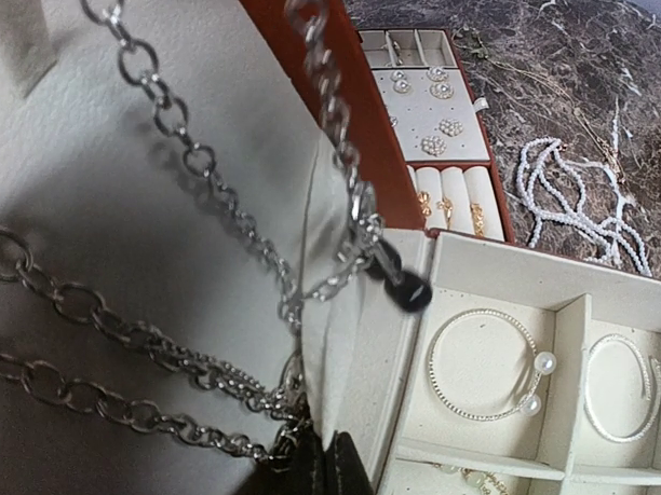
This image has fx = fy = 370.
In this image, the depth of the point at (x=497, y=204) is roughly 19.3 cm.
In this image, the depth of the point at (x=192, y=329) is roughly 6.3 cm.
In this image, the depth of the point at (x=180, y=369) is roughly 6.0 cm.
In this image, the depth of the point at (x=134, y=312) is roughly 5.2 cm.
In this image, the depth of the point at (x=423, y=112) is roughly 22.3 cm.
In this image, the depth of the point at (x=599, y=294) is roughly 14.2 cm.
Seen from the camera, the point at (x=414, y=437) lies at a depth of 15.7 cm.
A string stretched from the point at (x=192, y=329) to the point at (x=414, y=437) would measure 13.6 cm.
